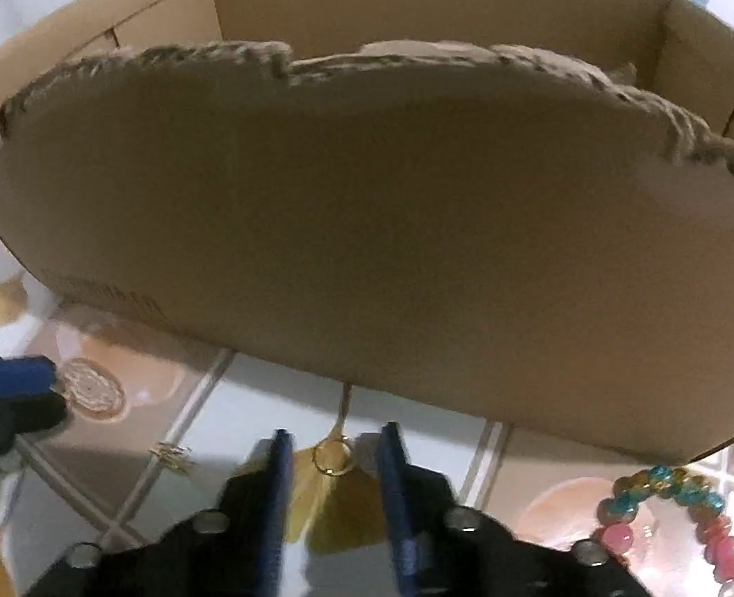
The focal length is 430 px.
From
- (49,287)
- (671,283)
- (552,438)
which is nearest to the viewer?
(671,283)

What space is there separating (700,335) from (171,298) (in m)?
0.143

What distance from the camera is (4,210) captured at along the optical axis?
10.9 centimetres

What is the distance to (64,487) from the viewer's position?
0.112 metres

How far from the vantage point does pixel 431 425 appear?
12.9 centimetres

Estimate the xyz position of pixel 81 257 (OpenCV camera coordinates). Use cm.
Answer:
(-9.6, -1.6, 12.2)

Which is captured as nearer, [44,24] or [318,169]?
[318,169]

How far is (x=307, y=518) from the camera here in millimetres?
112

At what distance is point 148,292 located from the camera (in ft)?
0.421

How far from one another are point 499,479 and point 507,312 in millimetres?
63

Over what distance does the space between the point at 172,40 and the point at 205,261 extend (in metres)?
0.198

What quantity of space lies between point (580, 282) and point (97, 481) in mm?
152

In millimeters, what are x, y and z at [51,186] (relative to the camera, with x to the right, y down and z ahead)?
(-83, -33, 89)

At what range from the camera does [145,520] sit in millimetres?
109

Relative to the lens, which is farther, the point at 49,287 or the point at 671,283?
the point at 49,287

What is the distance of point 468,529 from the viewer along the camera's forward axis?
2.88 inches

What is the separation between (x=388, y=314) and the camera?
97 millimetres
